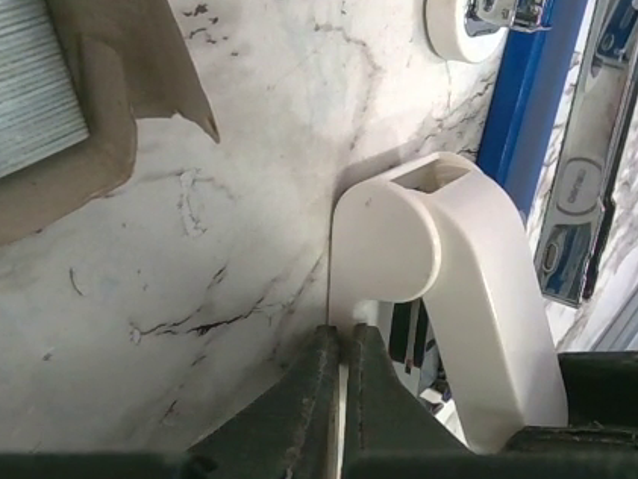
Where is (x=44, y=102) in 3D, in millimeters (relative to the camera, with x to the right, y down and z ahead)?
(-31, -16, 78)

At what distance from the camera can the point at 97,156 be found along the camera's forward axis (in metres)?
0.084

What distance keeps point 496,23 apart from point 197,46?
70 mm

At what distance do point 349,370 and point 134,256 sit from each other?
0.148 ft

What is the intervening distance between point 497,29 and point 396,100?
3.1 cm

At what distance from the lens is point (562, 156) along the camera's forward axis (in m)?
0.183

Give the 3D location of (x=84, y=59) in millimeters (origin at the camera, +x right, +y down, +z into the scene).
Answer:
(-27, -21, 80)

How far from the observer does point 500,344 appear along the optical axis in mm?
126

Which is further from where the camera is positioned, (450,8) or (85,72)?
(450,8)

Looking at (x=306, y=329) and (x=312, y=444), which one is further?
(x=306, y=329)

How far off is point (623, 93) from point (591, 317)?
240 millimetres

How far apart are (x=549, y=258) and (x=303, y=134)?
4.00 inches

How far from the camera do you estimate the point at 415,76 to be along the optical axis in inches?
5.81

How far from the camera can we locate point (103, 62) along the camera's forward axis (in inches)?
3.16

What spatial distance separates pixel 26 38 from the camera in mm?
74

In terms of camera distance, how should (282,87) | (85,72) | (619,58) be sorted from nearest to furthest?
(85,72), (282,87), (619,58)

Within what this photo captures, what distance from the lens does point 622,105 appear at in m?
0.175

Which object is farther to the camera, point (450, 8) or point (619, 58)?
point (619, 58)

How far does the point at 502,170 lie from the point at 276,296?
0.085 m

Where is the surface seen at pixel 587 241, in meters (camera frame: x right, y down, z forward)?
(0.078, 0.001, 0.184)

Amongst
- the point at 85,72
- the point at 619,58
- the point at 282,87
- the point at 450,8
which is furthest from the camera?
the point at 619,58

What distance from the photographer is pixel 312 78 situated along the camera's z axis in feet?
0.398

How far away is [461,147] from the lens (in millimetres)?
176
